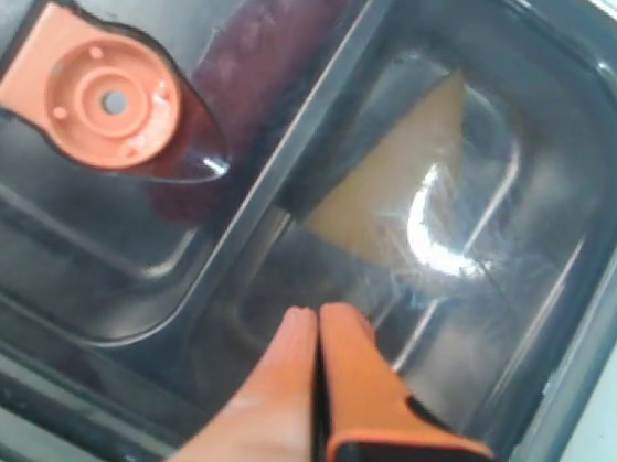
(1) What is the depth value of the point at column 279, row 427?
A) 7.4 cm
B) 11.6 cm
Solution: A) 7.4 cm
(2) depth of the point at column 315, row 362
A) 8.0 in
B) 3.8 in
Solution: B) 3.8 in
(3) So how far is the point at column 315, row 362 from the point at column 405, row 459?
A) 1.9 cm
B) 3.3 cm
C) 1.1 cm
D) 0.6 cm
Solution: B) 3.3 cm
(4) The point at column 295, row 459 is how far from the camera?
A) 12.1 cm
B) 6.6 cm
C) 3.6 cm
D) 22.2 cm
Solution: B) 6.6 cm
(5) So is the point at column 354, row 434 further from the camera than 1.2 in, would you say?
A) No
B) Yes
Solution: B) Yes
